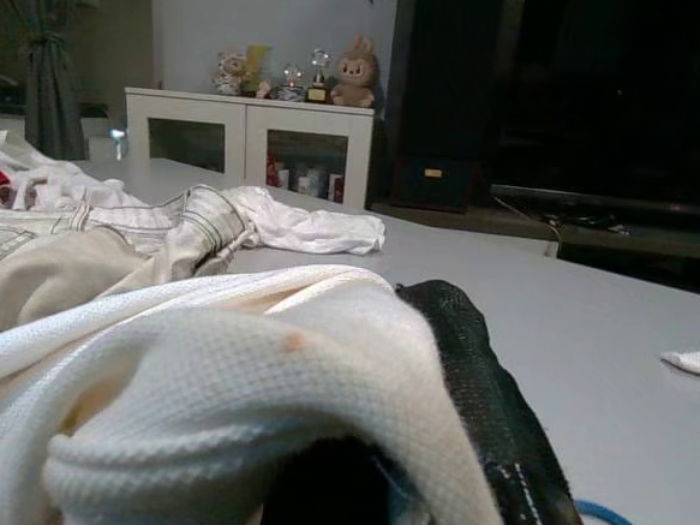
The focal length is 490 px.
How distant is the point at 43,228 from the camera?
1.491ft

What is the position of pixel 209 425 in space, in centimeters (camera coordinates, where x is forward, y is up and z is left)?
(5.8, -1.9, 1.7)

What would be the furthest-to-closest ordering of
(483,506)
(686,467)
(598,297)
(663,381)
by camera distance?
1. (598,297)
2. (663,381)
3. (686,467)
4. (483,506)

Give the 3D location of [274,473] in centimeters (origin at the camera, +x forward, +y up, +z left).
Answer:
(6.4, -2.8, 1.0)

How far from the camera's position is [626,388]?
38.7 cm

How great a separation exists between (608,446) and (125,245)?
395 millimetres

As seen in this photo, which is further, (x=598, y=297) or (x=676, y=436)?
(x=598, y=297)

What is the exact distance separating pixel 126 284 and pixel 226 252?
85 mm

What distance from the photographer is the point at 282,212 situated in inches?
27.61

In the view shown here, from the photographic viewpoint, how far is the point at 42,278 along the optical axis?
0.340m

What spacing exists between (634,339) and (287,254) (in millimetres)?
412

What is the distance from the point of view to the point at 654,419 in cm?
34.6

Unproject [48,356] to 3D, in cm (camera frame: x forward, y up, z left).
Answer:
(8.3, -1.6, 5.1)

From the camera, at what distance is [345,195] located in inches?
60.31

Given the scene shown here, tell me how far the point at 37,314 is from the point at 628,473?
0.392 metres

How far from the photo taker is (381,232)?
0.778 m

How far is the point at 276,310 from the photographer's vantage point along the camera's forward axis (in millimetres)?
88

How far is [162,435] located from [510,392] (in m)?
0.047

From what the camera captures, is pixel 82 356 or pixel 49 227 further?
pixel 49 227

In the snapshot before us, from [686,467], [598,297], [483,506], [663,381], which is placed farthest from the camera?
[598,297]

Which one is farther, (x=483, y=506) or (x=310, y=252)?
(x=310, y=252)

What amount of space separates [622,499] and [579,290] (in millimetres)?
383

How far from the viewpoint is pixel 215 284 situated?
10.0 cm
